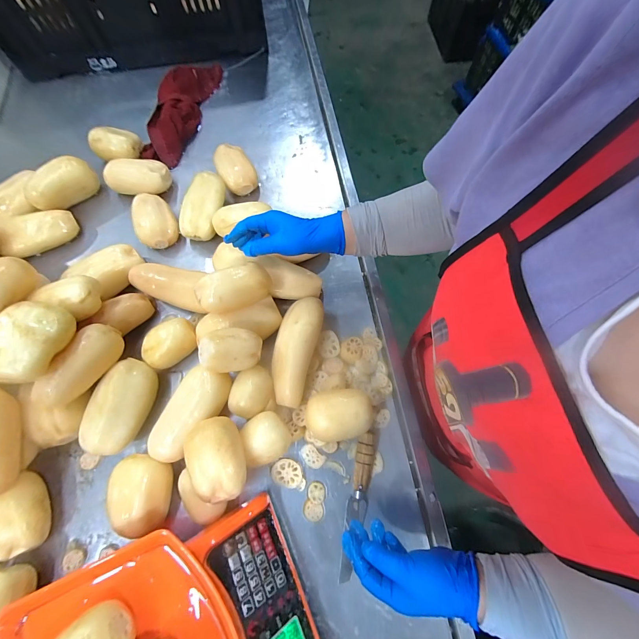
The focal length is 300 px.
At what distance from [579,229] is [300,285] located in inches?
15.73

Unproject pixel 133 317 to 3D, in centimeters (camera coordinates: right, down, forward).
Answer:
(-31.9, -0.4, 51.9)

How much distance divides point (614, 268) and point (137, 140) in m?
0.811

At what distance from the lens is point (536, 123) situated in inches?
7.19

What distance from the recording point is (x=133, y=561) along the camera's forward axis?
331mm

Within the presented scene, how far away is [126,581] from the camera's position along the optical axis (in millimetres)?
329

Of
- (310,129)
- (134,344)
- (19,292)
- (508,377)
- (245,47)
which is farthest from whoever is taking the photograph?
(245,47)

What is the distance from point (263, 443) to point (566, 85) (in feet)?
1.462

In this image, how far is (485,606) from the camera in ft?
0.947

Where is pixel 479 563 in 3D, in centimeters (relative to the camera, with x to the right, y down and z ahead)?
(16.9, 25.8, 31.9)

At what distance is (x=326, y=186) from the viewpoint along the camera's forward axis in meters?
0.641

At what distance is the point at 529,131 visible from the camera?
18.7cm

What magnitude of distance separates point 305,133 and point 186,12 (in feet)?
1.311

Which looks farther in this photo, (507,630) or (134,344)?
(134,344)

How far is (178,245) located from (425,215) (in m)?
0.470

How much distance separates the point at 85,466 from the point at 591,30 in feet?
2.319

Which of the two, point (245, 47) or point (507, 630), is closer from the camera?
point (507, 630)

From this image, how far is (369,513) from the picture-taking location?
17.59 inches

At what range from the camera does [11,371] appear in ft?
1.228

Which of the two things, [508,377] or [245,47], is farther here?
[245,47]

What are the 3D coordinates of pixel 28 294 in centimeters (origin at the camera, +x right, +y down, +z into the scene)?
(-43.0, -3.7, 44.6)

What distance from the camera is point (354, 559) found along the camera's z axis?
35.8cm

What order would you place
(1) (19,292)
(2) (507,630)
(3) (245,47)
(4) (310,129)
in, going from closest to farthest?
(2) (507,630) → (1) (19,292) → (4) (310,129) → (3) (245,47)
